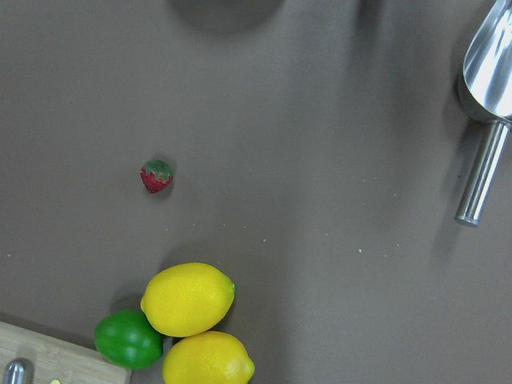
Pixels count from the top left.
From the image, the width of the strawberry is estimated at 3.0 cm.
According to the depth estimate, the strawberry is 37.5 cm from the camera.
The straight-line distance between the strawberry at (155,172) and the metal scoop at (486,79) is 32.4 cm.
